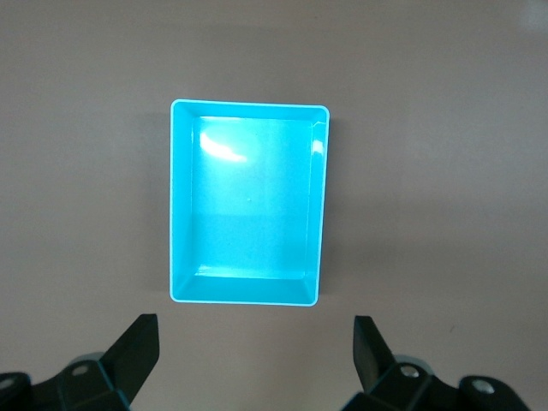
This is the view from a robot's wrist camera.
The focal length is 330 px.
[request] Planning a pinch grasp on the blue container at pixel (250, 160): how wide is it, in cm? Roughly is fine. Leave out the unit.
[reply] 25
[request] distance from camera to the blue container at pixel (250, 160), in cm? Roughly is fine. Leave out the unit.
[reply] 61
